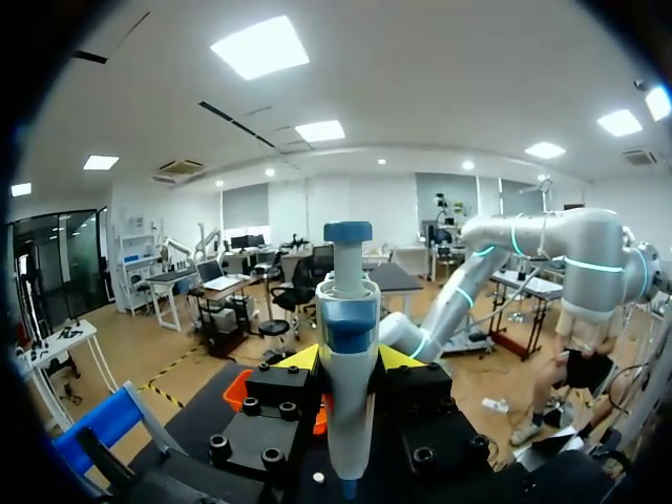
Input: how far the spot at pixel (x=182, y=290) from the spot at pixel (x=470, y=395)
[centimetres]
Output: 543.5
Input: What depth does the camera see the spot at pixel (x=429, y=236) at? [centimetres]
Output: 477.5
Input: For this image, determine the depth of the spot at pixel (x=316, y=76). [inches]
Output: 56.6
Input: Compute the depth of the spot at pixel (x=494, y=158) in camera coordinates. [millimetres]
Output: 3062
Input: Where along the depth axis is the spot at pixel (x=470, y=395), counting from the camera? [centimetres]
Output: 131.6
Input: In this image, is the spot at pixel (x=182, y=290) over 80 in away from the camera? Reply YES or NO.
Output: YES.
